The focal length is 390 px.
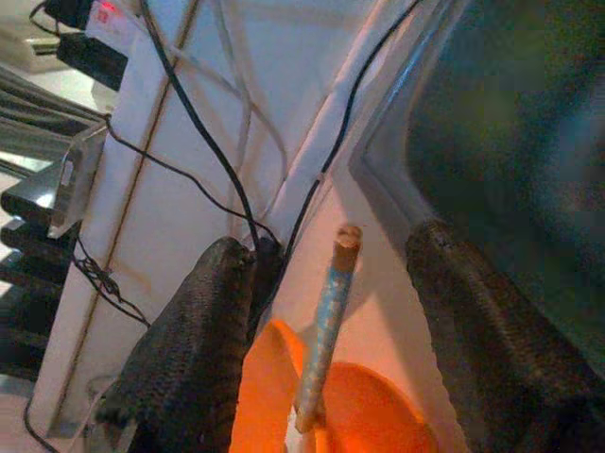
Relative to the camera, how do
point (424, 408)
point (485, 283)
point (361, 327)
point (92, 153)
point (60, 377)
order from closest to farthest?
point (485, 283) → point (424, 408) → point (361, 327) → point (92, 153) → point (60, 377)

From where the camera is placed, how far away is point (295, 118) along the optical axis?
0.424 m

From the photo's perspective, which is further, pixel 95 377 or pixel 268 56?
pixel 95 377

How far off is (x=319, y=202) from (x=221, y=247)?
1.116 feet

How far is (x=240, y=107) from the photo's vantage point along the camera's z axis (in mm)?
406

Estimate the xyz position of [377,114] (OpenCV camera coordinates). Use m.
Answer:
(0.069, -0.111, 0.363)

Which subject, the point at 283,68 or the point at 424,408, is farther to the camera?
the point at 283,68

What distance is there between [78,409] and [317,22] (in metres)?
0.691

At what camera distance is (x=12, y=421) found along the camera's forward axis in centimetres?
63.7

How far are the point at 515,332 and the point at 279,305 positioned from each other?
0.377 m

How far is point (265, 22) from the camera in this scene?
37.0cm

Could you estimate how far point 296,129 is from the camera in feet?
1.414

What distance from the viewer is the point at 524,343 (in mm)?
62

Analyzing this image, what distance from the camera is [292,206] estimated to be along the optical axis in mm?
464

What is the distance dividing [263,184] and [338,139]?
105 millimetres

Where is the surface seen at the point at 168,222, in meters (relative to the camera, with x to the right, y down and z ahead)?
(-0.165, -0.009, 0.457)

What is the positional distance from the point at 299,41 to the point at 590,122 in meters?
0.279

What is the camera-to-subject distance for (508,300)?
0.069m

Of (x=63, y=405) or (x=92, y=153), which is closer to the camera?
(x=92, y=153)

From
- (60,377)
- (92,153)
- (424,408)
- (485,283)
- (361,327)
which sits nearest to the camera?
(485,283)

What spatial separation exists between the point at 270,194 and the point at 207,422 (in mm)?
411

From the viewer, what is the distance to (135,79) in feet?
1.201

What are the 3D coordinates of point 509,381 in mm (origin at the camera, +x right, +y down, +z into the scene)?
(33, 25, 61)
